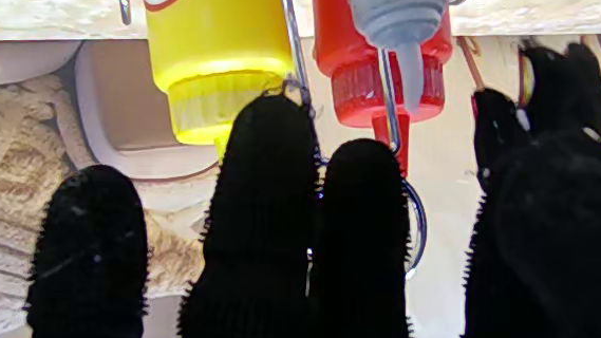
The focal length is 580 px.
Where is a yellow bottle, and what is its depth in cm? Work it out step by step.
Position in the image: (222, 58)
Edge pixels: (148, 39), (283, 15)
Size in pixels = sqrt((283 - 148)^2 + (39 - 15)^2) = 137 px
True size ≈ 4.2 cm
Distance = focal length * true size / size in pixels = 580 * 4.2 / 137 = 17.8 cm
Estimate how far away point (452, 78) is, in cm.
57.5
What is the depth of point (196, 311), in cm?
8.9
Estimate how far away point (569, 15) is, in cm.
55.7
